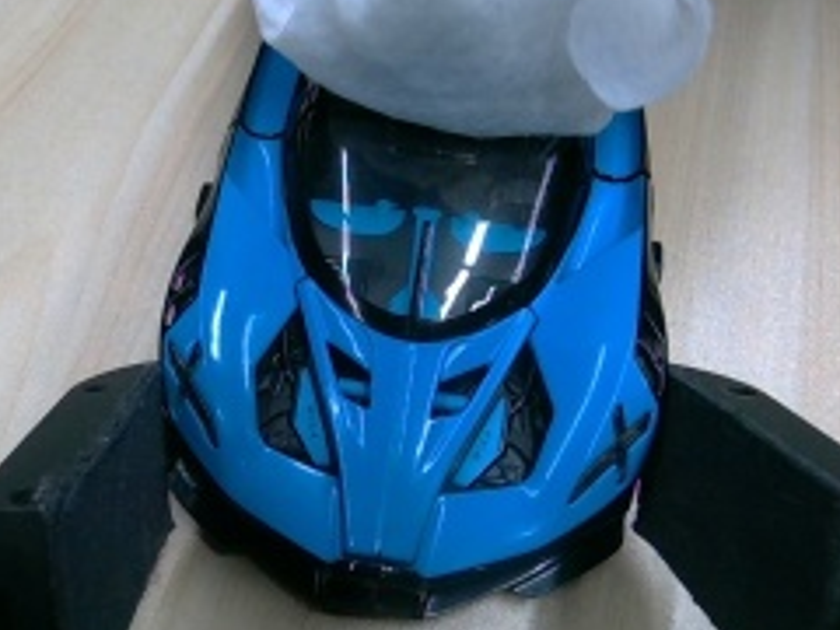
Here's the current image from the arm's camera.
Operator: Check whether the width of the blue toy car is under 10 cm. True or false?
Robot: True
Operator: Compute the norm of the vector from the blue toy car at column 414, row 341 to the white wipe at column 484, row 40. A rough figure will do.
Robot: 3 cm
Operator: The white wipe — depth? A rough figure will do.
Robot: 8 cm
